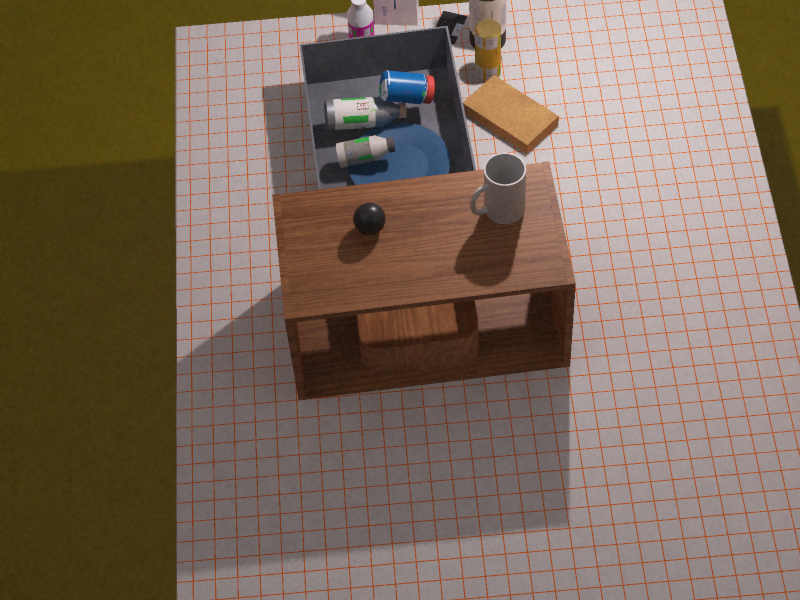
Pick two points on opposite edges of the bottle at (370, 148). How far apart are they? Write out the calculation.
Physical span ≈ 11.3 cm
Edges: (337, 155), (394, 144)
Apparent span = √((394 − 337)² + (155 − 144)²) = 58 px
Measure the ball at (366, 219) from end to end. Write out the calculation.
Physical span ≈ 5.5 cm
Edges: (353, 219), (385, 219)
Apparent span = 385 − 353 = 32 px
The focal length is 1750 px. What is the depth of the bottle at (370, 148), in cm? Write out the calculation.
Depth = focal length × physical span ÷ apparent span = 1750 × 11.3 ÷ 58 = 340.9 cm
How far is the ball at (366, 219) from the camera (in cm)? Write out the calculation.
Depth = focal length × physical span ÷ apparent span = 1750 × 5.5 ÷ 32 = 300.8 cm
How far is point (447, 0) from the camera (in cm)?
456.0
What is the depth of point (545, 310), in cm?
325.4
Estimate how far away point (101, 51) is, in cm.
451.1
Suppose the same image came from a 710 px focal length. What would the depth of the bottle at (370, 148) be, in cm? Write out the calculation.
Depth = focal length × physical span ÷ apparent span = 710 × 11.3 ÷ 58 = 138.3 cm
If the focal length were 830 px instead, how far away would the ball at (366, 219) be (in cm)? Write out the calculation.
Depth = focal length × physical span ÷ apparent span = 830 × 5.5 ÷ 32 = 142.7 cm
